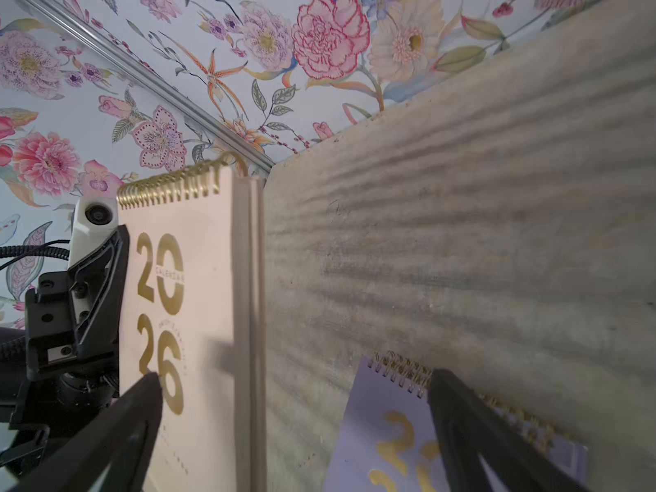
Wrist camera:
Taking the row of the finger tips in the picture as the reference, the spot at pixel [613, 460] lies below it.
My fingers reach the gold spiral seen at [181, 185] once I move 48 mm to the left, 53 mm up and 53 mm forward.
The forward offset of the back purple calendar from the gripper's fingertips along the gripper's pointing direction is 64 mm.
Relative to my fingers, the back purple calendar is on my right.
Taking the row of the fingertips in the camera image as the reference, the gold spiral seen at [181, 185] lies above it.
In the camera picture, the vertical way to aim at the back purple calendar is down.
